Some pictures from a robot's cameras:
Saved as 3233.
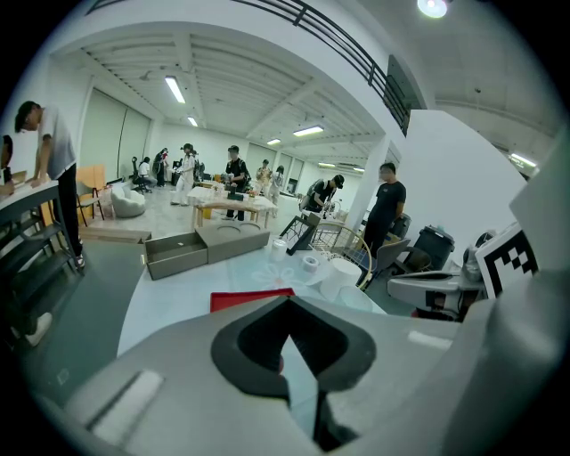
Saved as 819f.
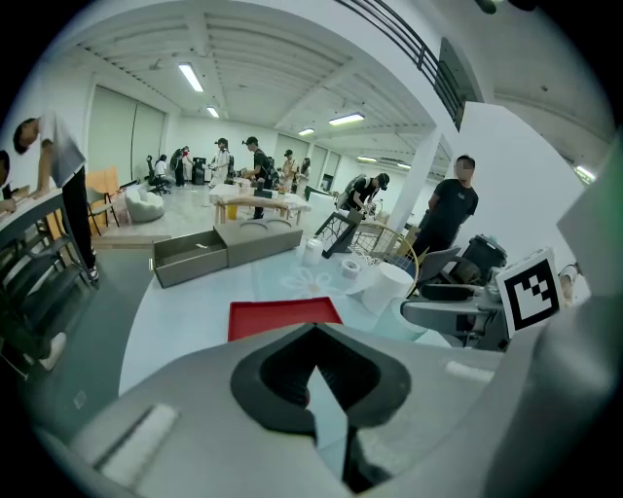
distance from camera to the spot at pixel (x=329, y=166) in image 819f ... 5.12 m.
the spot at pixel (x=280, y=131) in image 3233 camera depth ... 3.77 m.
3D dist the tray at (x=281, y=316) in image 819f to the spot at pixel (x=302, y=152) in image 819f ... 6.02 m.
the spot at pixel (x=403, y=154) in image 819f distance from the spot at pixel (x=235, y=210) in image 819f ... 4.63 m.
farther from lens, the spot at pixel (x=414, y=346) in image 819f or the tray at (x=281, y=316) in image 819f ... The tray at (x=281, y=316) in image 819f.
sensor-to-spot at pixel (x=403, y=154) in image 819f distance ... 3.40 m.
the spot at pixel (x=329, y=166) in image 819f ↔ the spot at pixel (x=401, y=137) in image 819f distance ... 3.05 m.
